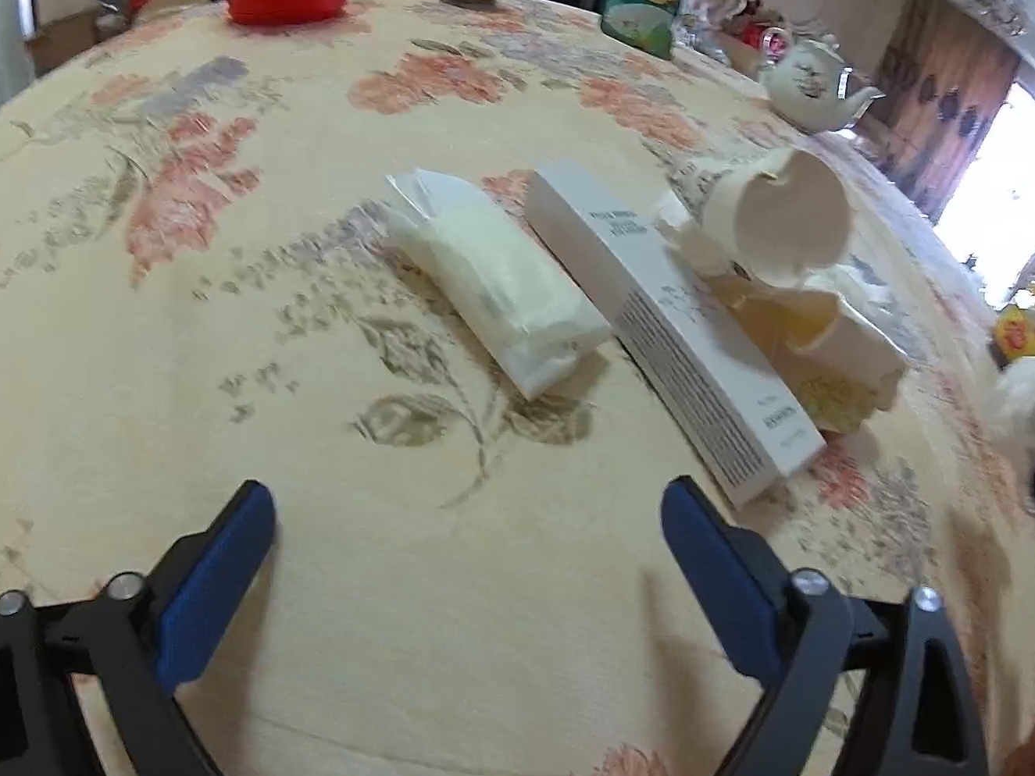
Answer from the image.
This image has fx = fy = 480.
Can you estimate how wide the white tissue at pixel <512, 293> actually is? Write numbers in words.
Thirty-six millimetres
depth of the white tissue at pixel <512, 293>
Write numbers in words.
One hundred fifty millimetres
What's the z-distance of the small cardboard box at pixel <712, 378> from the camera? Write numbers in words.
One hundred forty-one millimetres
